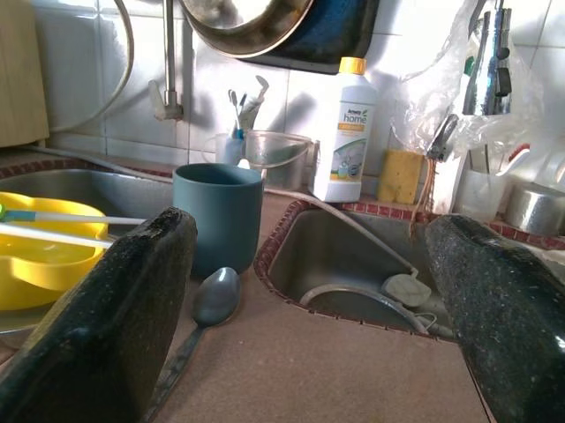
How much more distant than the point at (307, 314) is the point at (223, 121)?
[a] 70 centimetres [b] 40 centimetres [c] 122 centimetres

[b] 40 centimetres

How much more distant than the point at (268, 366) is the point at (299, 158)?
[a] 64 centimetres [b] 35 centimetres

[b] 35 centimetres

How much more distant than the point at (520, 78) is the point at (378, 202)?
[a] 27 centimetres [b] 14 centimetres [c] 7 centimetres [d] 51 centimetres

[b] 14 centimetres

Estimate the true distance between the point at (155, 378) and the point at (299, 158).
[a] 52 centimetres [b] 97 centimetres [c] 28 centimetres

[a] 52 centimetres

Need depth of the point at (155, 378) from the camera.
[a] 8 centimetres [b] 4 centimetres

[a] 8 centimetres

